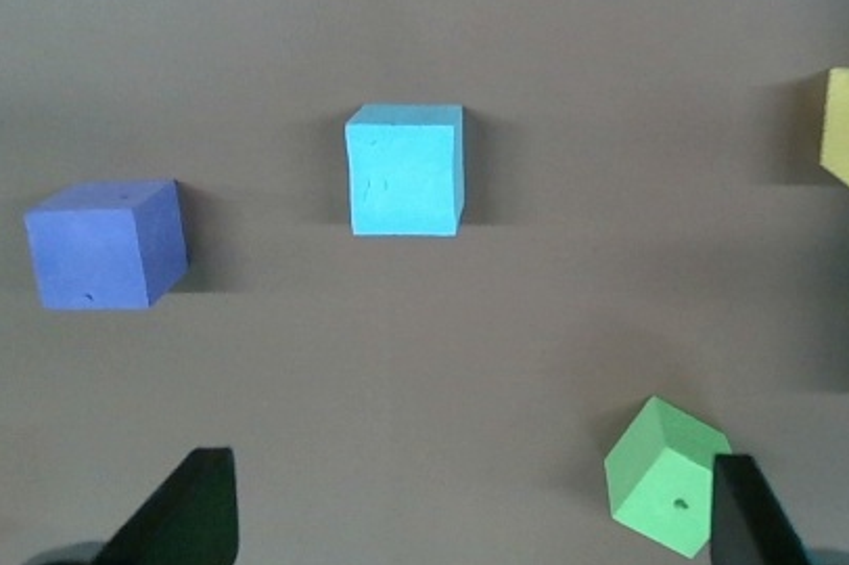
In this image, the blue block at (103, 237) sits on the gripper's left.
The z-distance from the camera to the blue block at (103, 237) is 45.0 centimeters.
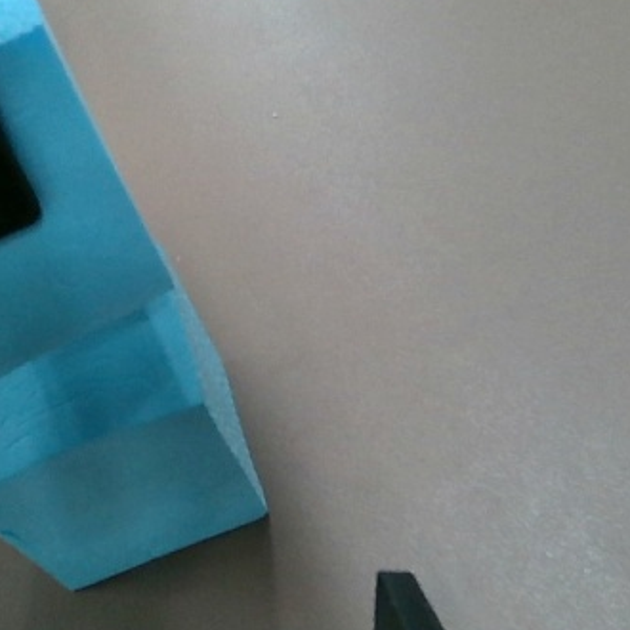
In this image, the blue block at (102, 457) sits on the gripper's left.
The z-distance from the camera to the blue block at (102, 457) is 17.7 centimeters.
